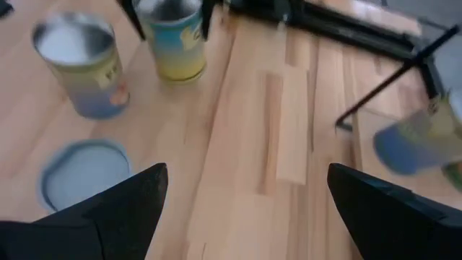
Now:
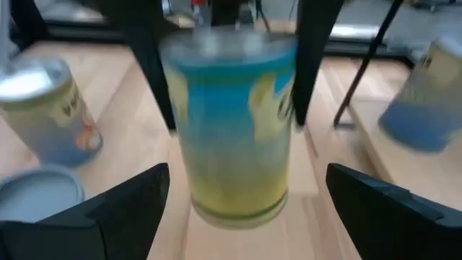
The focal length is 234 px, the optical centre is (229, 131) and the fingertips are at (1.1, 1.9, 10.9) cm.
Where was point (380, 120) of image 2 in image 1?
[374, 137]
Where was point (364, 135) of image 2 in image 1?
[357, 141]
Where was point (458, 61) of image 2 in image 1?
[456, 123]
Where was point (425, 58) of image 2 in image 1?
[432, 107]
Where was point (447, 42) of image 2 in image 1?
[455, 104]
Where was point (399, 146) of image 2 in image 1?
[381, 163]
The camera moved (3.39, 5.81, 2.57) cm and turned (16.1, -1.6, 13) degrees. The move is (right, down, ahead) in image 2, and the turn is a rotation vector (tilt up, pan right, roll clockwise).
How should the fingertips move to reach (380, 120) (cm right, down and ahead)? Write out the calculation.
Same point in image 1: (374, 137)
Lens distortion: small
Corrected for the turn = (374, 137) rotated by (-16.1, 1.6, -13) degrees = (393, 169)
Shift in y = 169 - 120 = 49 px
Pixels from centre = 169 - 131 = 38 px
Depth = (focal length * move down - pixels from centre * move ahead) / shift = (234 * 5.81 - 38 * 2.57) / 49 = (1359.54 - 97.66) / 49 = 1261.88 / 49 = 25.8 cm
Right of the camera ≈ 16.8 cm
Down from the camera ≈ -1.1 cm
From the fingertips = (right, down, depth) - fingertips = (16.8, -1.1, 25.8) - (1.1, 1.9, 10.9) = (15.7, -3.0, 14.9) cm
Between the fingers? no
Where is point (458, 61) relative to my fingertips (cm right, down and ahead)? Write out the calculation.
Same point in image 1: (456, 123)
Lens distortion: small
Corrected for the turn = (456, 123) rotated by (-16.1, 1.6, -13) degrees = (468, 136)
Shift in y = 136 - 61 = 75 px
Pixels from centre = 136 - 131 = 5 px
Depth = (focal length * move down - pixels from centre * move ahead) / shift = (234 * 5.81 - 5 * 2.57) / 75 = (1359.54 - 12.85) / 75 = 1346.69 / 75 = 18.0 cm
Right of the camera ≈ 17.8 cm
Down from the camera ≈ -5.4 cm
From the fingertips = (right, down, depth) - fingertips = (17.8, -5.4, 18.0) - (1.1, 1.9, 10.9) = (16.7, -7.3, 7.1) cm
Between the fingers? no
